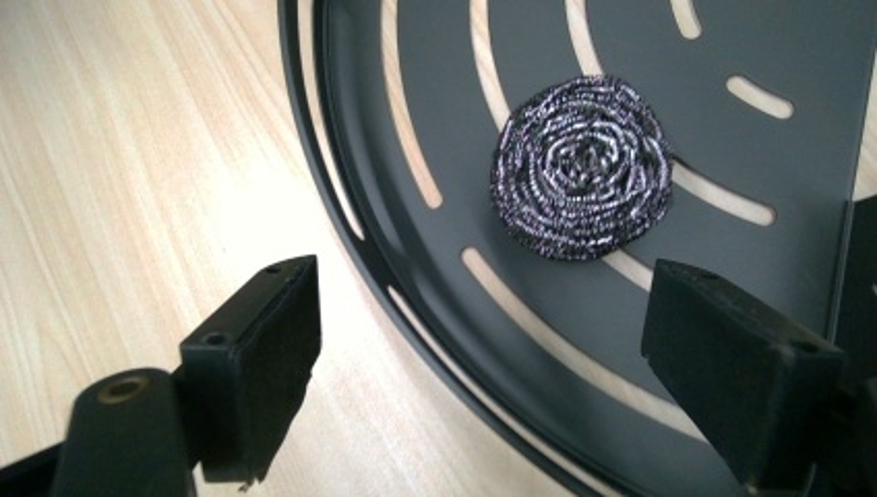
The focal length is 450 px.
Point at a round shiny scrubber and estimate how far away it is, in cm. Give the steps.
Location: (582, 164)
Edges: (496, 211), (661, 128)
Span in pixels = √((661 − 496)² + (211 − 128)²) = 185 px
Actual span ≈ 5.8 cm
Distance from the camera = focal length × actual span / span in pixels = 450 × 5.8 / 185 = 14.1 cm
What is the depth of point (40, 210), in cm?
22.2
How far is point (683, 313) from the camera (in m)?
0.09
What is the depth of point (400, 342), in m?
0.18
